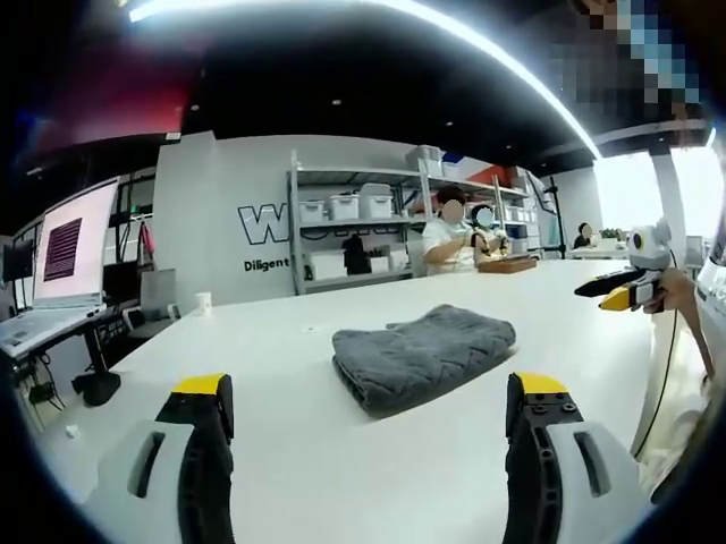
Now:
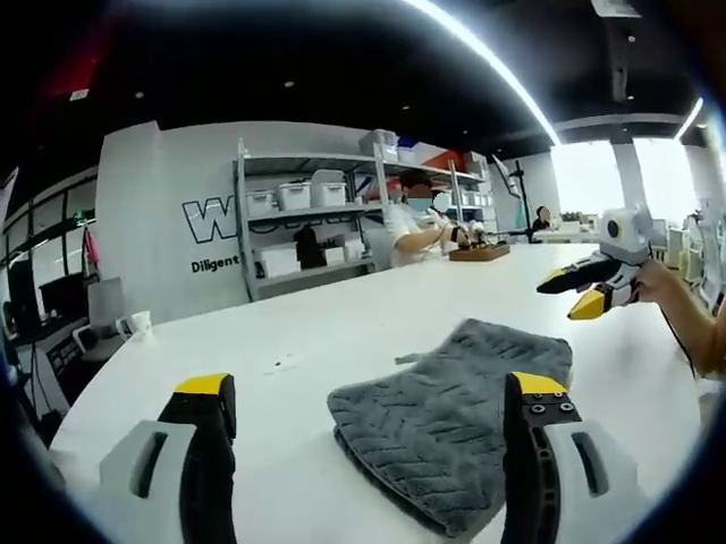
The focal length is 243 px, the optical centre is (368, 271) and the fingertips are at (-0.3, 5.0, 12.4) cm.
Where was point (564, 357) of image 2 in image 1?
[500, 332]
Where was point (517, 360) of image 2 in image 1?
[466, 331]
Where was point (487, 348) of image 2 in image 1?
[449, 322]
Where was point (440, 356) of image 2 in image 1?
[415, 324]
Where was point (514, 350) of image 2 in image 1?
[466, 324]
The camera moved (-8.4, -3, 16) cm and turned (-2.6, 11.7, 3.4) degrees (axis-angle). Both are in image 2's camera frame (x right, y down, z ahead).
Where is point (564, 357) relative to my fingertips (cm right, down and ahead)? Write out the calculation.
Same point in image 1: (500, 332)
Lens distortion: too large to triangulate
Depth ≈ 19.2 cm
Right of the camera ≈ 22.0 cm
Down from the camera ≈ 9.7 cm
Offset = (right, down, depth) - fingertips = (22.0, 9.7, 19.2) - (-0.3, 5.0, 12.4) = (22.3, 4.7, 6.8) cm
Would the fingertips close on that exact spot? no
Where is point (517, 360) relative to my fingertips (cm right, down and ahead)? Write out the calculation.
Same point in image 1: (466, 331)
Lens distortion: too large to triangulate
Depth ≈ 21.7 cm
Right of the camera ≈ 16.5 cm
Down from the camera ≈ 9.9 cm
Offset = (right, down, depth) - fingertips = (16.5, 9.9, 21.7) - (-0.3, 5.0, 12.4) = (16.8, 4.9, 9.3) cm
Would the fingertips close on that exact spot? no
